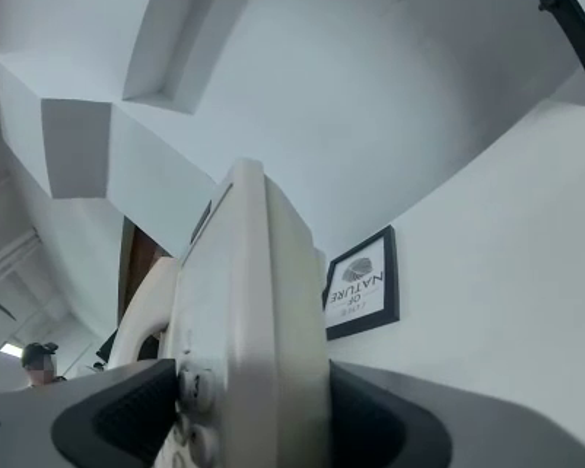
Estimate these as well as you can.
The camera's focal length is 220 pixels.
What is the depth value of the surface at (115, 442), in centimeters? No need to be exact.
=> 3
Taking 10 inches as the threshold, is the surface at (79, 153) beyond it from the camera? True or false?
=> True.
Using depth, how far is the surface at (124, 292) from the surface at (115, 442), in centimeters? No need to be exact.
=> 177
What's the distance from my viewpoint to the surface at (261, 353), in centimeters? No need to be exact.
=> 6
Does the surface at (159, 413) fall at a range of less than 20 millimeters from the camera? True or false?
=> False.
